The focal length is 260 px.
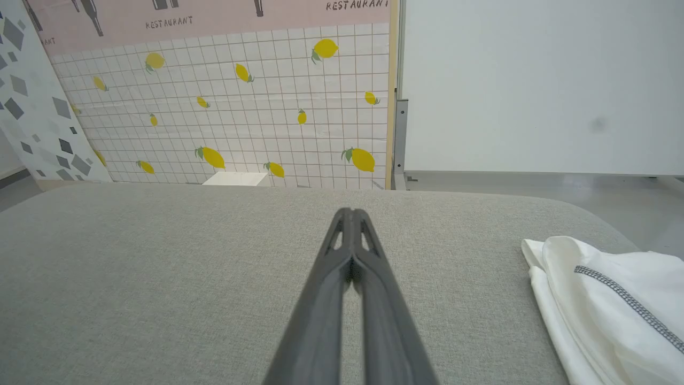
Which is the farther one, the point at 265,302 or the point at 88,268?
the point at 88,268

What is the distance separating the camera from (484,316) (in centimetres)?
22.3

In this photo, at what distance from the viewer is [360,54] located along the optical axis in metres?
0.77

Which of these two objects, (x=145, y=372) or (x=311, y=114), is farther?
(x=311, y=114)

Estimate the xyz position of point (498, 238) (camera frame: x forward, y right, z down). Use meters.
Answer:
(0.312, 0.187, 0.056)

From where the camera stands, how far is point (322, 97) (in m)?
0.85

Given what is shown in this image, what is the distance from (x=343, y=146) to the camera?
92.5cm

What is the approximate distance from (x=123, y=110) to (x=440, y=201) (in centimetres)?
121.4

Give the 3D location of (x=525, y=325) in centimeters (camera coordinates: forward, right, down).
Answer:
(21.3, 15.2, 11.1)

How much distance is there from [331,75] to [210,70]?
0.41m

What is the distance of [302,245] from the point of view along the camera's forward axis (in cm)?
31.4

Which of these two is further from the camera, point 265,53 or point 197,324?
point 265,53

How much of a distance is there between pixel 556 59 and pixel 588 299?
95.3 cm

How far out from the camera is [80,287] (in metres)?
0.28

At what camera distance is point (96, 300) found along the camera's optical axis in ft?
0.85

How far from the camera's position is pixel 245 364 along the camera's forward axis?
200 millimetres

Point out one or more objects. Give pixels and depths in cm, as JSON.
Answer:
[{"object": "garment", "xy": [614, 305], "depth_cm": 19.2}]

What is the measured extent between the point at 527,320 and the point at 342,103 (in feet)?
2.50
